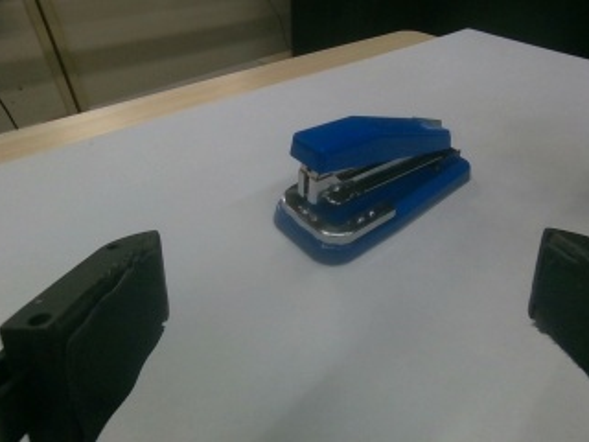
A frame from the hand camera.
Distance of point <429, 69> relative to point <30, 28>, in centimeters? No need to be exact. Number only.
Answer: 118
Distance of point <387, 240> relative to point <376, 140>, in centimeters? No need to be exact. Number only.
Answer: 6
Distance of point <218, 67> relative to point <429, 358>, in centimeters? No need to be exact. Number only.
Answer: 159
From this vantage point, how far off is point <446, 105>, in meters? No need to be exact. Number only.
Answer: 0.35
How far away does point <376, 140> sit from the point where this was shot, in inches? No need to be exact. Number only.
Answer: 8
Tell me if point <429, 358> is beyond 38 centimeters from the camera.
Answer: nope
